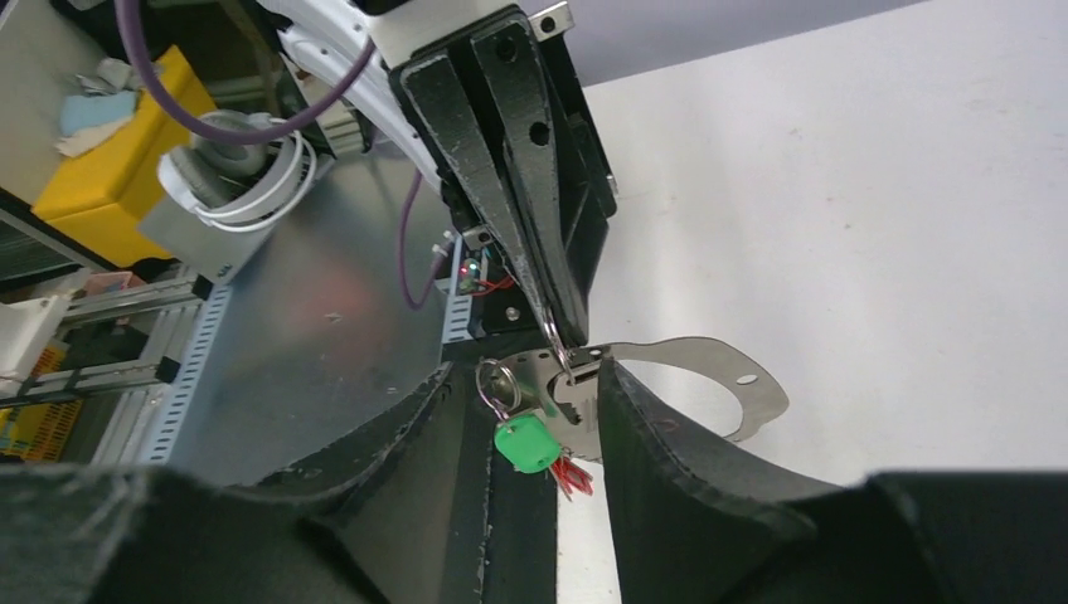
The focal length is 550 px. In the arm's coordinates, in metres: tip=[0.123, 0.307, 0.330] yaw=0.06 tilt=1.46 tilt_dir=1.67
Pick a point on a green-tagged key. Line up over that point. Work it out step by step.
Green-tagged key: pixel (524, 441)
Where the gripper would land: (667, 552)
Error right in the picture: about -0.030 m
Error up in the picture: about 0.012 m
Picture right, in the arm's axes = (cos(yaw), sin(yaw)) = (cos(0.06), sin(0.06)) = (0.998, 0.060)
Picture up, in the arm's axes = (-sin(yaw), cos(yaw)) = (-0.060, 0.998)
Move = error right * picture right + error up * picture up = -0.030 * (0.998, 0.060) + 0.012 * (-0.060, 0.998) = (-0.031, 0.010) m
Goal = tip + move = (0.123, 0.307) + (-0.031, 0.010) = (0.092, 0.317) m
Length of the move = sqrt((-0.031)^2 + 0.010^2) = 0.033 m
Already lined up (within 0.02 m)? 0.033 >= 0.02, so no
